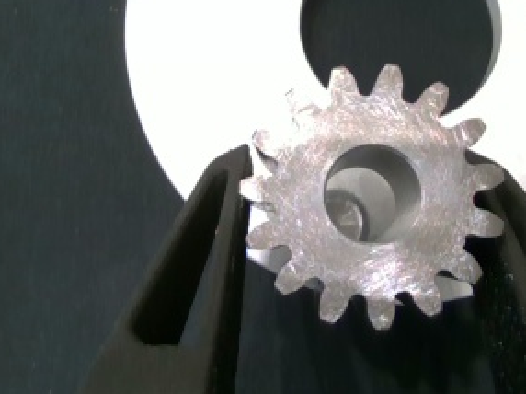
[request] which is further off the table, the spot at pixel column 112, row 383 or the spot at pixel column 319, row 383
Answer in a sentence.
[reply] The one that's higher is the spot at pixel column 112, row 383.
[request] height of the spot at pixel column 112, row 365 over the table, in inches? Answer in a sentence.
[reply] Relative to the table, the height of the spot at pixel column 112, row 365 is 3.0 inches.
